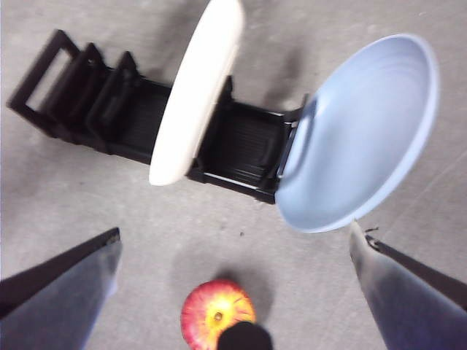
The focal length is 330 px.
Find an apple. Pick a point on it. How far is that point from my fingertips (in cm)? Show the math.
Where the fingertips would meet: at (238, 237), depth ≈ 13.4 cm
Apple: at (217, 304), depth ≈ 30.4 cm
Ahead = object depth − fingertip depth = 30.4 − 13.4 = 17.0 cm
Right of the fingertips ≈ -2.0 cm
Down from the fingertips ≈ 9.4 cm
Total distance = √(ahead² + right² + down²) = √(17.0² + (-2.0)² + 9.4²) = 19.5 cm
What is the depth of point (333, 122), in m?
0.360
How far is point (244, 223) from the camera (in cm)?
38.9
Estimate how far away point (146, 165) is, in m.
0.424
